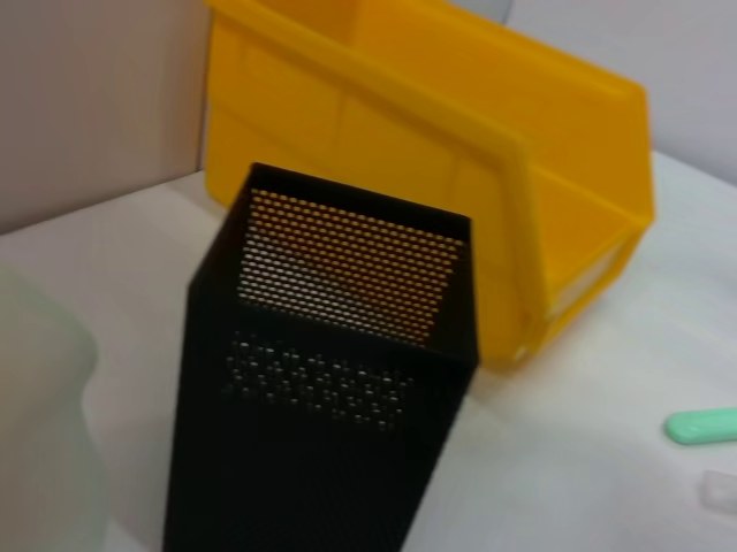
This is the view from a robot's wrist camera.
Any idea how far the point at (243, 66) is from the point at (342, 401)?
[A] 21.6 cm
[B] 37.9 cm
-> A
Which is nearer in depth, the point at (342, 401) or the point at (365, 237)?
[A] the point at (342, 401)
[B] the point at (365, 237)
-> A
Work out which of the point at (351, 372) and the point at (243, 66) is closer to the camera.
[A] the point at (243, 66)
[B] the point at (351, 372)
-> B
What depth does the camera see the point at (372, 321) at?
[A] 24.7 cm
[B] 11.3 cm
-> A
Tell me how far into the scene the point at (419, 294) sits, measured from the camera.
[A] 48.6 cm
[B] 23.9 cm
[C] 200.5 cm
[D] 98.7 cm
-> B
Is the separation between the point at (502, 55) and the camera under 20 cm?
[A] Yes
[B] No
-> B
